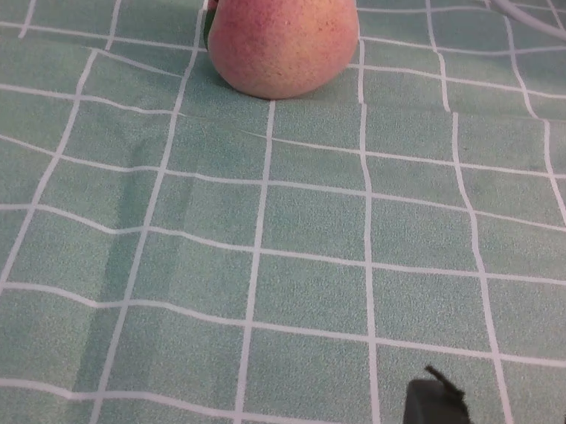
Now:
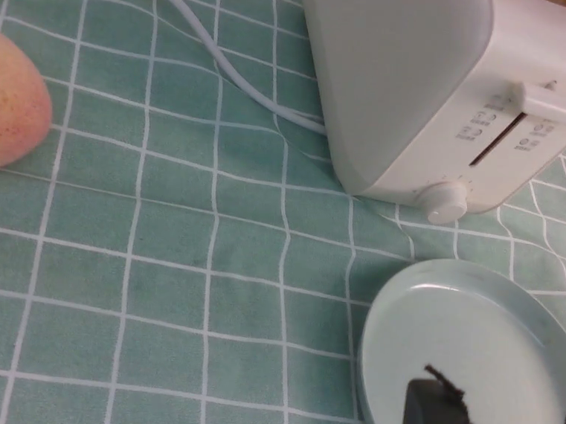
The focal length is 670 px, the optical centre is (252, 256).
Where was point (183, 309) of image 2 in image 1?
[535, 209]
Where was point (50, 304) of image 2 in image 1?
[391, 200]
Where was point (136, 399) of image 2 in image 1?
[515, 289]
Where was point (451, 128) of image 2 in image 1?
out of view
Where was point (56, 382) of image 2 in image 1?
[418, 273]
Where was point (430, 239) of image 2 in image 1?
out of view
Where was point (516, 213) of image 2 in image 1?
out of view
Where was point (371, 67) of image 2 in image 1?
out of view
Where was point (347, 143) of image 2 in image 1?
out of view
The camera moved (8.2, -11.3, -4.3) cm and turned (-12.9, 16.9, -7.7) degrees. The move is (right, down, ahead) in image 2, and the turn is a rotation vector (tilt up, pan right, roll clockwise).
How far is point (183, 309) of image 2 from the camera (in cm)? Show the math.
In image 1: (535, 209)
Lens distortion: small
With the camera's turn undone = (535, 209) rotated by (12.9, -16.9, 7.7) degrees = (341, 86)
Disparity in y = 86 - 309 = -223 px
Pixels from centre = 86 - 256 = -170 px
Depth = (focal length * move down - pixels from centre * move ahead) / disparity = (670 * (-11.3) - (-170) * (-4.3)) / (-223) = (-7571 - 731) / (-223) = -8302 / (-223) = 37.2 cm
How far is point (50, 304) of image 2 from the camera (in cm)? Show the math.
In image 1: (391, 200)
Lens distortion: small
With the camera's turn undone = (391, 200) rotated by (12.9, -16.9, 7.7) degrees = (209, 51)
Disparity in y = 51 - 304 = -253 px
Pixels from centre = 51 - 256 = -205 px
Depth = (focal length * move down - pixels from centre * move ahead) / disparity = (670 * (-11.3) - (-205) * (-4.3)) / (-253) = (-7571 - 881.5) / (-253) = -8452.5 / (-253) = 33.4 cm
